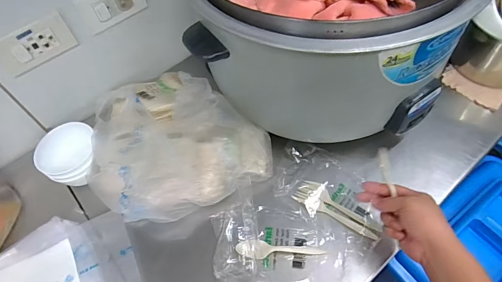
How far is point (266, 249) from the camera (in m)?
0.513
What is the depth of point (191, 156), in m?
0.548
